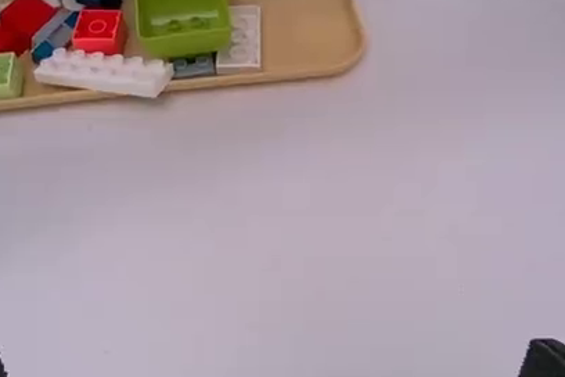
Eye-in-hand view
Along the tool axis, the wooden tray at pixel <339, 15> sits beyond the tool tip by 0.38 meters.
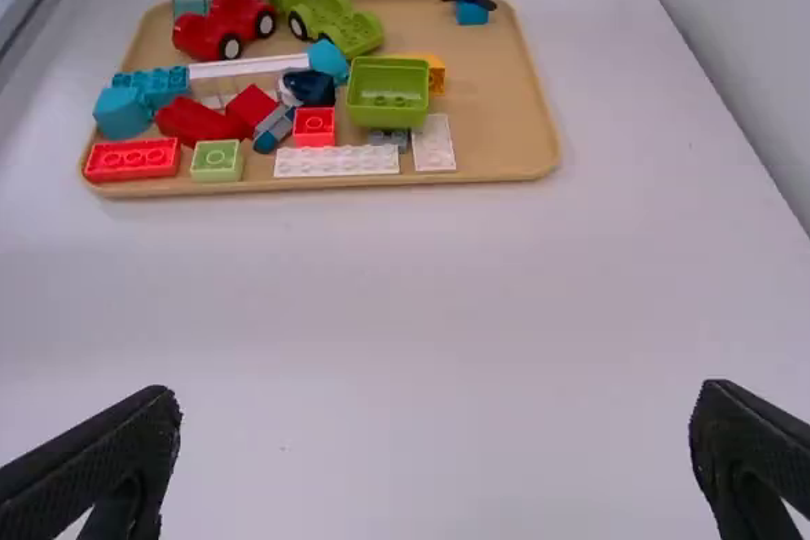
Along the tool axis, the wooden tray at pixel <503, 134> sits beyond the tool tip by 0.38 meters.
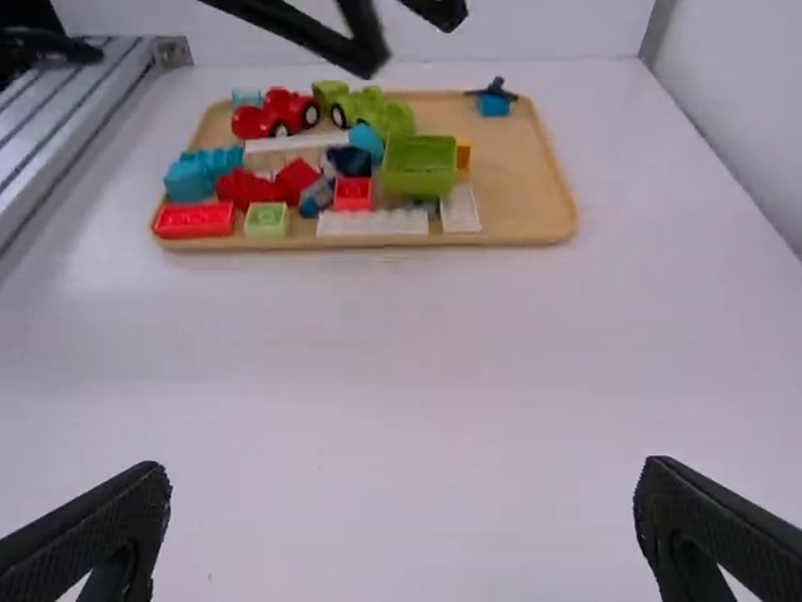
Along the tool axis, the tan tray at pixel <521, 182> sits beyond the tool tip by 0.42 meters.
